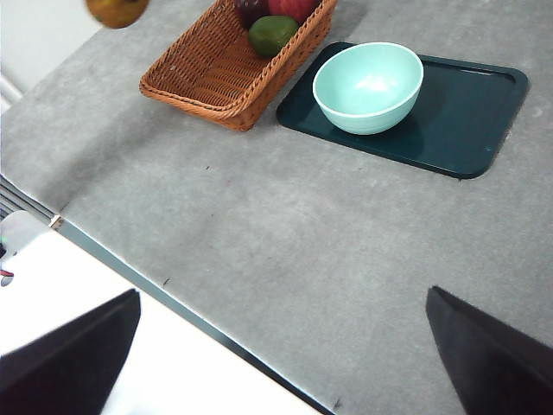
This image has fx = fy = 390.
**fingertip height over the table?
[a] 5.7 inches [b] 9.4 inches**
[b] 9.4 inches

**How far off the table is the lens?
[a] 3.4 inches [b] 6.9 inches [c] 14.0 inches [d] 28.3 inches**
[c] 14.0 inches

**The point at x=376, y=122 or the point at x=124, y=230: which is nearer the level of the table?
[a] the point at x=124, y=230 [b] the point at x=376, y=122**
[a] the point at x=124, y=230

